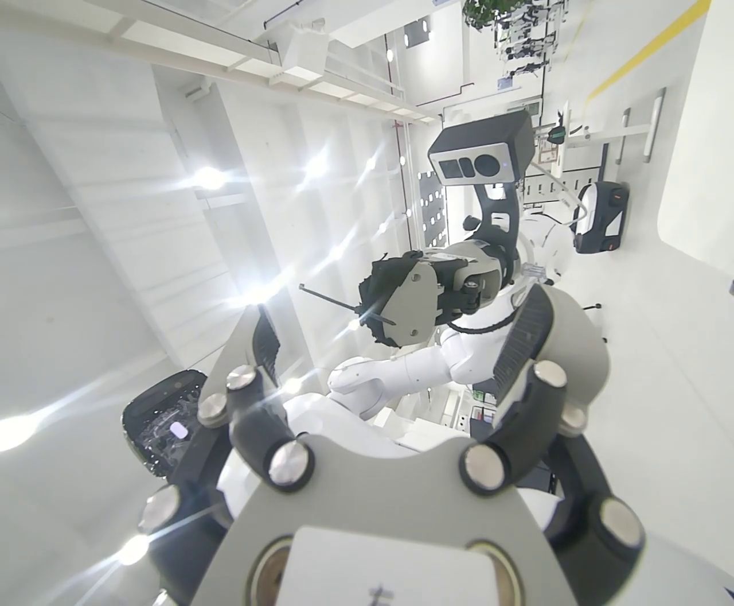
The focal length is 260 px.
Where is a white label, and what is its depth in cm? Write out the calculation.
Pixel: (332, 567)
Edges: (287, 566), (492, 566)
Size in the image = 492 - 287 = 205 px
Physical size ≈ 3.5 cm
Distance from the camera = focal length * physical size / size in the image = 260 * 3.5 / 205 = 4.4 cm
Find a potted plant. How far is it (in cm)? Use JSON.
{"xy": [475, 15], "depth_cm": 404.0}
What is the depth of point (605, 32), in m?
2.790
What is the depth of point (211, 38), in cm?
347.9
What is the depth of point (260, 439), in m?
0.063
